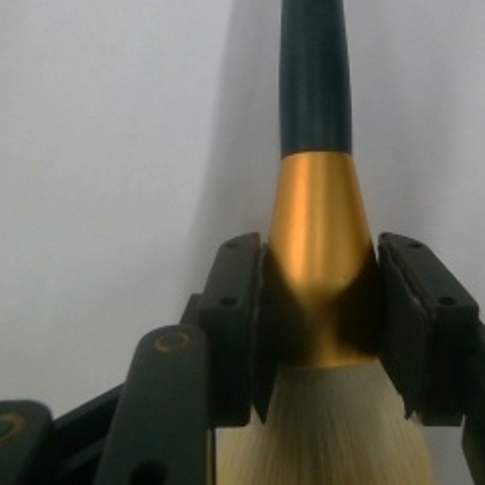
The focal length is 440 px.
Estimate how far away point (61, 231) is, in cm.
11.5
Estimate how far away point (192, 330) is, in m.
0.068
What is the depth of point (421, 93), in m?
0.130
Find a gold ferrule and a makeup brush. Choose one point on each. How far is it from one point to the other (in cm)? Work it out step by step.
Gold ferrule: pixel (322, 275), depth ≈ 8.3 cm
Makeup brush: pixel (336, 437), depth ≈ 7.8 cm
Offset across the image ≈ 2.8 cm
Depth offset = 8.3 − 7.8 = 0.5 cm
Straight-line distance = √(offset across the image² + depth offset²) = √(2.8² + 0.5²) = 2.8 cm
